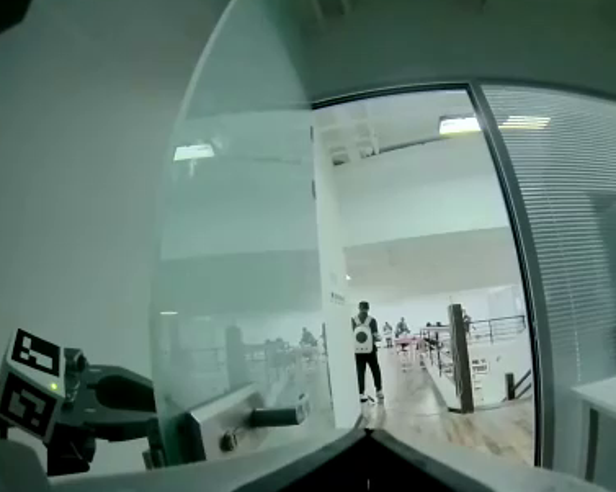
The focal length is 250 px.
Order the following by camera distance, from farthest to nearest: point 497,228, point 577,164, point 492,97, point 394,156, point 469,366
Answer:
point 394,156
point 497,228
point 469,366
point 492,97
point 577,164

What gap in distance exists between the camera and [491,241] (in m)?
2.538

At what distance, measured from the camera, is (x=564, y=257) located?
0.666m

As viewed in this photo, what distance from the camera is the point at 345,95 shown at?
49.52 inches

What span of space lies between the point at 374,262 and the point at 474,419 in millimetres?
2261

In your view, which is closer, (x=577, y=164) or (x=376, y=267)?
(x=577, y=164)

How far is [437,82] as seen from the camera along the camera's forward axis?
110.7 centimetres

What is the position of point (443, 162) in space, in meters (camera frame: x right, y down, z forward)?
(1.610, -1.105, 2.757)

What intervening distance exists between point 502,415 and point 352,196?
3.191m

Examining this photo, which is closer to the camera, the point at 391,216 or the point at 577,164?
the point at 577,164

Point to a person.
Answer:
[365,348]

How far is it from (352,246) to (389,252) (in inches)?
20.62

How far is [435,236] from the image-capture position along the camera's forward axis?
265.1 cm

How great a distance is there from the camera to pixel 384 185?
293.2 cm

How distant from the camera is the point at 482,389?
240.5 cm

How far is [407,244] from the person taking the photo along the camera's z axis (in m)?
2.901

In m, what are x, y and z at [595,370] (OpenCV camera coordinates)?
(1.124, 0.440, 0.469)

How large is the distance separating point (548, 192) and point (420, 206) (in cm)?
196.1
